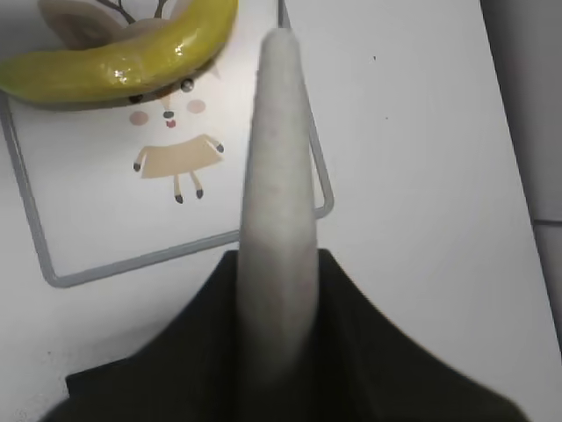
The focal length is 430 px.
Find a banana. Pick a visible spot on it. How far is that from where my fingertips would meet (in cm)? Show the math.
Where the fingertips would meet: at (278, 285), depth: about 12.1 cm
Banana: at (124, 57), depth: about 29.4 cm
Ahead = object depth - fingertip depth = 29.4 - 12.1 = 17.3 cm
Right of the fingertips: about -10.6 cm
Down from the fingertips: about -11.8 cm
Distance = sqrt(ahead^2 + right^2 + down^2) = sqrt(17.3^2 + (-10.6)^2 + (-11.8)^2) = 23.5 cm
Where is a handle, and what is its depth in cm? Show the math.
Position in the image: (279, 202)
Edge pixels: (242, 207), (313, 207)
Apparent size = 313 - 242 = 71 px
Physical size: about 1.7 cm
Distance = focal length * physical size / apparent size = 430 * 1.7 / 71 = 10.3 cm
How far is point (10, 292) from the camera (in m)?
0.317
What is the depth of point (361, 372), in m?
0.065
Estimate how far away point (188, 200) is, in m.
0.328
